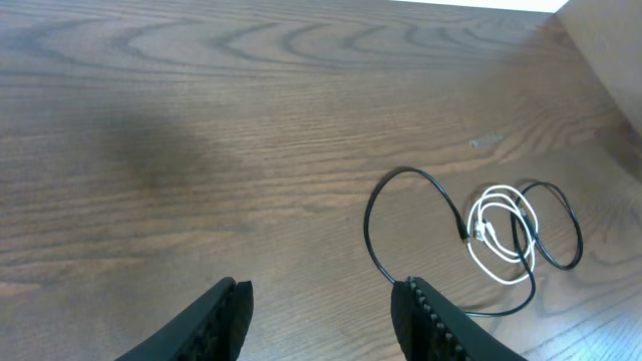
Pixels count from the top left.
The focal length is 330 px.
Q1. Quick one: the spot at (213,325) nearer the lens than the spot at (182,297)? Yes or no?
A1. yes

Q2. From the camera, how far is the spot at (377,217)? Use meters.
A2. It's 0.403 metres away.

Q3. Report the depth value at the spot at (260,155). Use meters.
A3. The camera is 0.377 metres from the spot at (260,155).

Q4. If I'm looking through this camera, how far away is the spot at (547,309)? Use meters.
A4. About 0.444 metres from the camera.

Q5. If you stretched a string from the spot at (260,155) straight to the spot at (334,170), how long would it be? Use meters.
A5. They're about 0.093 metres apart.

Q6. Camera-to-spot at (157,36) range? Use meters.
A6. Looks like 0.391 metres.

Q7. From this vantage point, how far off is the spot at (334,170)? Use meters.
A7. 0.406 metres, roughly.

